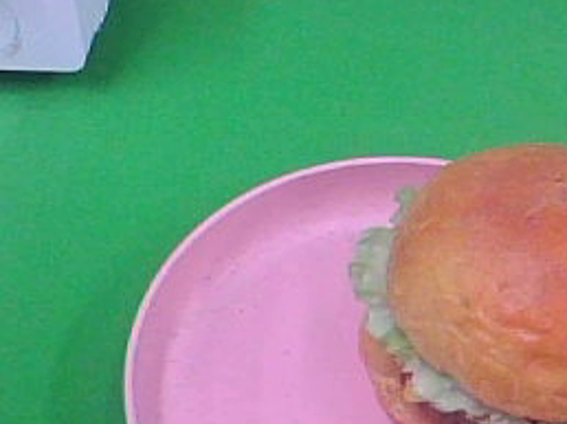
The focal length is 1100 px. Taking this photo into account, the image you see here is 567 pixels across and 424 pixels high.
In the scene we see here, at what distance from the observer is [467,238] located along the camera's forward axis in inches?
13.39

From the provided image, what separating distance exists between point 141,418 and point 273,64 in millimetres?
220

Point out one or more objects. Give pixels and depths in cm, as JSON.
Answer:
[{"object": "burger", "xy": [541, 297], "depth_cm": 32.6}, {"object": "pink plate", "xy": [247, 409], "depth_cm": 41.3}]

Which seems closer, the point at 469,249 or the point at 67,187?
the point at 469,249

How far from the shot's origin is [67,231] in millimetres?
471

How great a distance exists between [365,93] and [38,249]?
17.9 cm

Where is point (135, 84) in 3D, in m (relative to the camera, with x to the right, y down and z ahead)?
(-0.073, -0.062, 0.537)

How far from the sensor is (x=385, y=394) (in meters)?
0.395

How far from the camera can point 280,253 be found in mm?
464

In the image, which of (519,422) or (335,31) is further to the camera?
(335,31)

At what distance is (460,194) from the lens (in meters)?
0.353

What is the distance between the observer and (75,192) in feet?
1.597

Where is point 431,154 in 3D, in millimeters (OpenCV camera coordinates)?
(69, -26, 513)

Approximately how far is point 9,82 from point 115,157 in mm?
75

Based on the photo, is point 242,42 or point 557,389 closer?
point 557,389

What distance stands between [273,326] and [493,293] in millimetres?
131

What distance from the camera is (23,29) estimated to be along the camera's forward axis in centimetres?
50.6

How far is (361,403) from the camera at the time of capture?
417 mm
